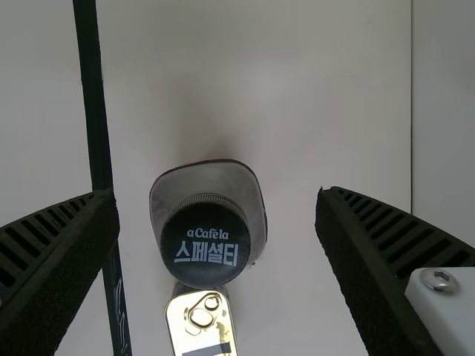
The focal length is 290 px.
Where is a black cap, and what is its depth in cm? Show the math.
Location: (205, 241)
Edges: (205, 194), (205, 287)
Apparent size = 287 - 194 = 93 px
True size ≈ 4.0 cm
Distance = focal length × true size / apparent size = 290 × 4.0 / 93 = 12.5 cm
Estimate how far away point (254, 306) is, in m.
0.301
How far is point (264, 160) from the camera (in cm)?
28.7
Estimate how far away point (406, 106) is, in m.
0.292
